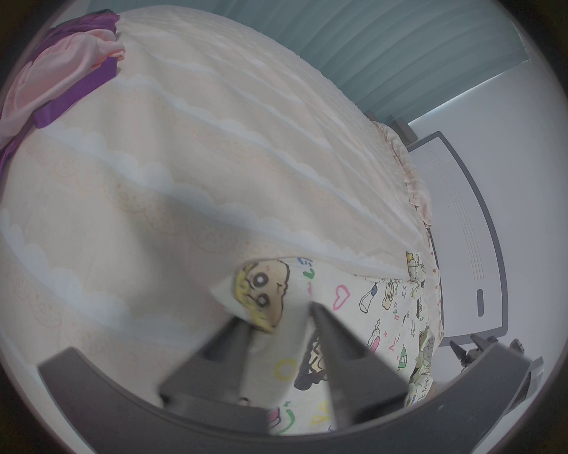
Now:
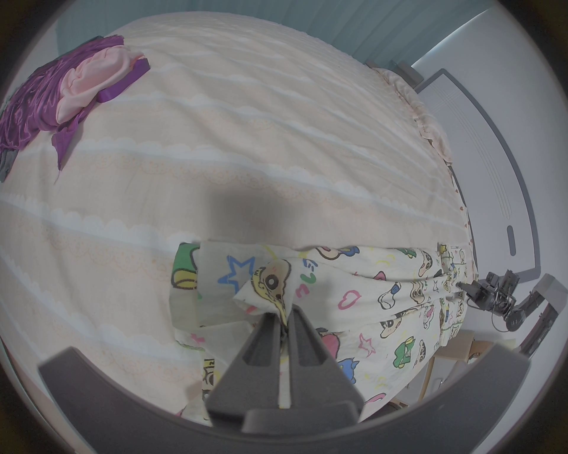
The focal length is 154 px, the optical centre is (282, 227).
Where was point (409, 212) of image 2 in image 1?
[399, 319]
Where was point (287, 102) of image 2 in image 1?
[301, 190]
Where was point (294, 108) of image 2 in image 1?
[308, 205]
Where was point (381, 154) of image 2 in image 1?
[385, 254]
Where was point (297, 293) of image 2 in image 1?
moved
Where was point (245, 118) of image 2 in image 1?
[234, 236]
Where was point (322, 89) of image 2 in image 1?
[339, 159]
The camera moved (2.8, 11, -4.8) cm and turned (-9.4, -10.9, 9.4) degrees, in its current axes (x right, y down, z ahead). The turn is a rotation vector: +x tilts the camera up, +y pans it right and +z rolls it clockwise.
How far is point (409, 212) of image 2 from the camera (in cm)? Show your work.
Match in image 1: (399, 319)
Lens distortion: too large to triangulate
Estimated depth ≈ 21.4 cm
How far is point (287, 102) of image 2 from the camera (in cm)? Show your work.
Match in image 1: (301, 190)
Lens distortion: too large to triangulate
Estimated depth ≈ 17.2 cm
